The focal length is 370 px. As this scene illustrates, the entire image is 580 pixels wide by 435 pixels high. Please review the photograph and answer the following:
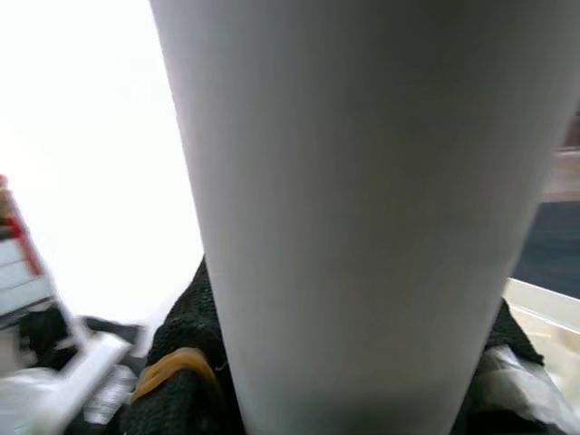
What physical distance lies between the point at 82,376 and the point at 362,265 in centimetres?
16.3

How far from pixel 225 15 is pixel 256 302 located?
40 mm

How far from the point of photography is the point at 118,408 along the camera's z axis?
0.160 metres

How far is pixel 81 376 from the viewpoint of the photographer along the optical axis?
0.525ft

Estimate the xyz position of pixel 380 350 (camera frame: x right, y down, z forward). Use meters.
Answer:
(0.014, 0.022, 0.058)

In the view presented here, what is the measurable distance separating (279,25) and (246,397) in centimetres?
5.6

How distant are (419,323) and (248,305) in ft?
0.087

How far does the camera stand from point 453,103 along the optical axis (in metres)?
0.042

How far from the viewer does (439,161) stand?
45 millimetres

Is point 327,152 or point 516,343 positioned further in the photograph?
point 516,343

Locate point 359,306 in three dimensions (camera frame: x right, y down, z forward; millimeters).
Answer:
(10, 14, 54)

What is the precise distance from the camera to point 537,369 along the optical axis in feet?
0.208

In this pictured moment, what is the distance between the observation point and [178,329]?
0.209 ft

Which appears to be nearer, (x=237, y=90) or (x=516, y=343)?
(x=237, y=90)

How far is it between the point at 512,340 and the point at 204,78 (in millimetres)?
68

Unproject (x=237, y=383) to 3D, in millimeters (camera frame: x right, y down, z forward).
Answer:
(-9, 29, 61)

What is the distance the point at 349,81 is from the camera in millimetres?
41

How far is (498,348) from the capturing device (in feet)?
0.213

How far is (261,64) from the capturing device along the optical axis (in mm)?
42
